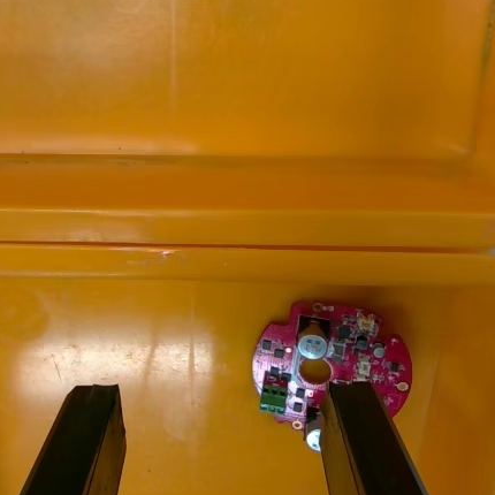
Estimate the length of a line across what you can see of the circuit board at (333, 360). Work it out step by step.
True size: about 8.9 cm
Opposite edges: (254, 373), (406, 350)
Size in the image = sqrt((406 - 254)^2 + (373 - 350)^2) = 154 px
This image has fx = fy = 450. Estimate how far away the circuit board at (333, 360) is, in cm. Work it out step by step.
Distance = focal length * true size / size in the image = 450 * 8.9 / 154 = 26.0 cm
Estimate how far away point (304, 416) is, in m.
0.274
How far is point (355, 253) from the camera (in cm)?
18.0
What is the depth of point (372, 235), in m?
0.178
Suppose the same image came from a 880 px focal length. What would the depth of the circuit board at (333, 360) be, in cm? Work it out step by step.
Distance = focal length * true size / size in the image = 880 * 8.9 / 154 = 50.9 cm
